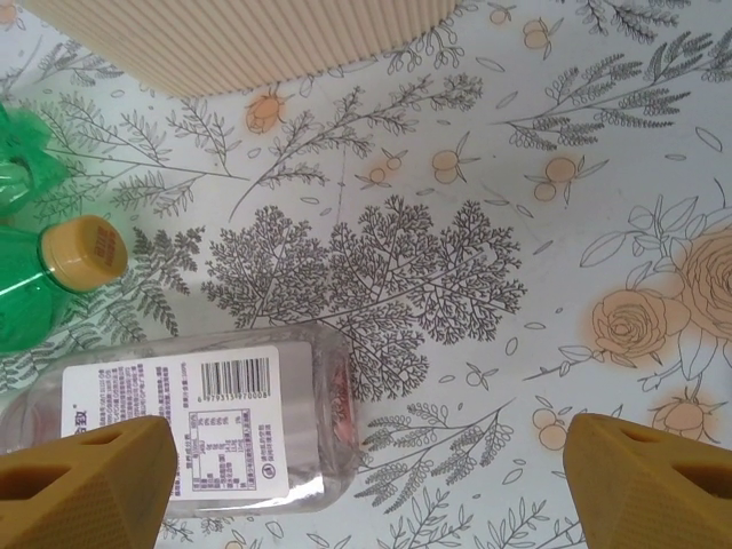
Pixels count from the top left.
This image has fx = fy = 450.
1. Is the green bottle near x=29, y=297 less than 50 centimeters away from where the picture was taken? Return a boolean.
True
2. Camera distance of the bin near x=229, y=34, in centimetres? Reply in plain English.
The bin near x=229, y=34 sits about 18.0 centimeters away.
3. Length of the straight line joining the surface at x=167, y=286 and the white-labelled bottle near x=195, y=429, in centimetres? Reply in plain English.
Around 8.4 centimeters.
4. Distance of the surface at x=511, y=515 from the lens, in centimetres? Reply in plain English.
I'd say 17.4 centimeters.
